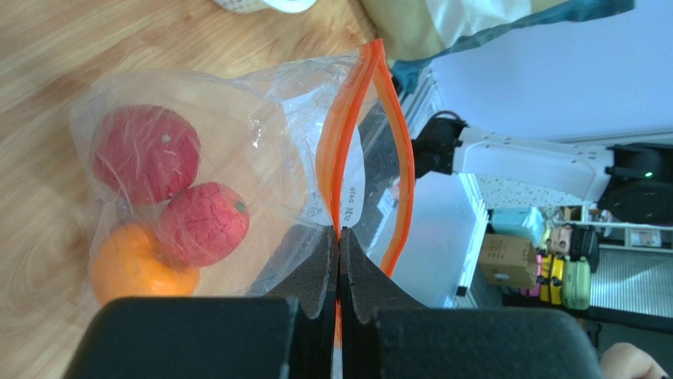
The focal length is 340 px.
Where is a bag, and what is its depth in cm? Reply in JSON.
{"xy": [575, 288], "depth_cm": 331.6}
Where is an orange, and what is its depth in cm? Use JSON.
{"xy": [132, 272], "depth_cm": 16.5}
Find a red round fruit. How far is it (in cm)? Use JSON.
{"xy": [148, 145], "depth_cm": 17.8}
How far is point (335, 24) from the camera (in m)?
0.539
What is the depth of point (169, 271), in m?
0.171
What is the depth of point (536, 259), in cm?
327.9
